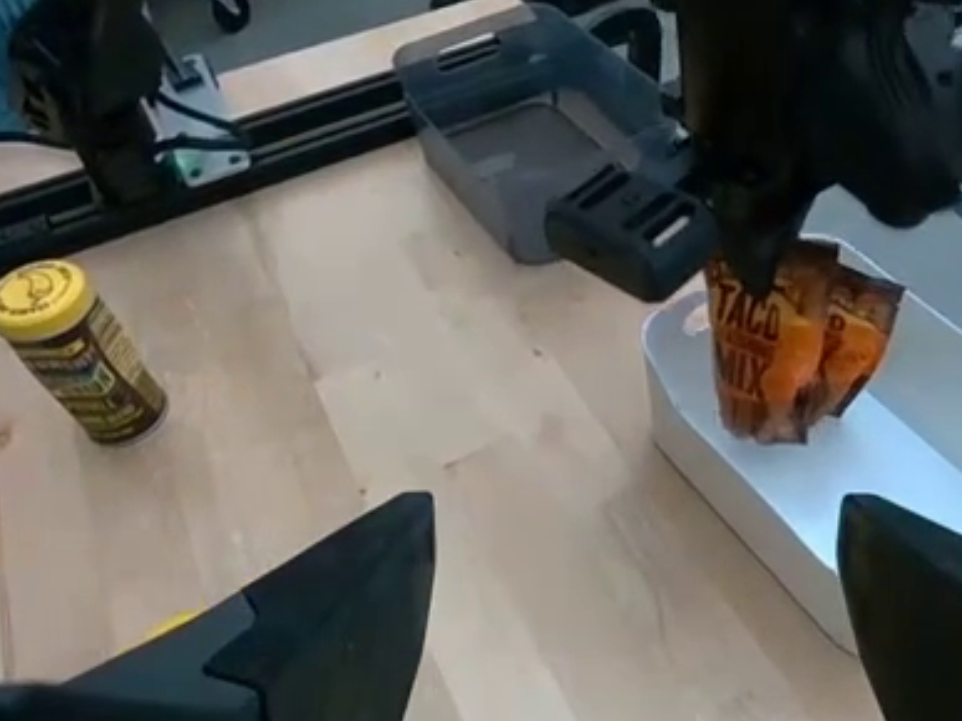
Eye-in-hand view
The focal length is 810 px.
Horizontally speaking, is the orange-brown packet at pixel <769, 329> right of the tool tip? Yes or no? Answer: yes
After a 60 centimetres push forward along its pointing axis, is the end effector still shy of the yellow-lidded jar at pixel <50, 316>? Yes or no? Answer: no
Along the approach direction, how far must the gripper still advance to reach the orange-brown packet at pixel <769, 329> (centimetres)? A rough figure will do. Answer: 26 centimetres
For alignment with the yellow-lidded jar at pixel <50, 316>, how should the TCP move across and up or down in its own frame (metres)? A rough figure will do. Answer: left by 0.27 metres, down by 0.05 metres
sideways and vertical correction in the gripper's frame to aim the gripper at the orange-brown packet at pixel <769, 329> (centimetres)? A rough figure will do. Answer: right by 9 centimetres, down by 5 centimetres
